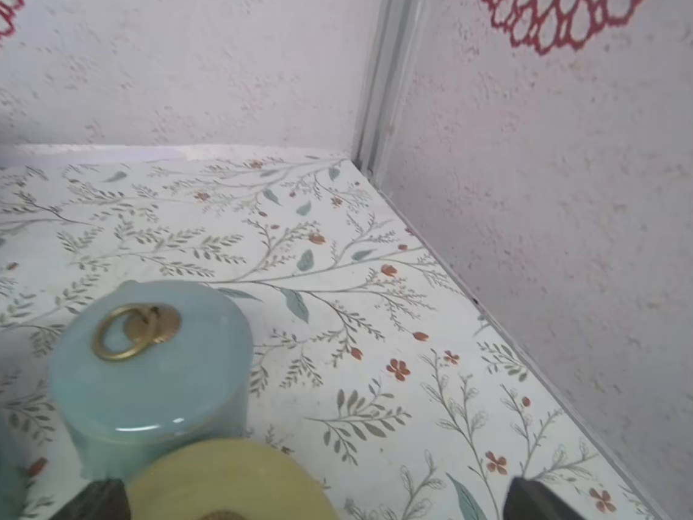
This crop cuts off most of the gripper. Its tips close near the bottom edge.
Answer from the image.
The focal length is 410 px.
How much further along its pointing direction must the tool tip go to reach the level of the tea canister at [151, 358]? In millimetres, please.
About 64 millimetres along the axis.
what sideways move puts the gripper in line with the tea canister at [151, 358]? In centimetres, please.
6.4 centimetres left, roughly.
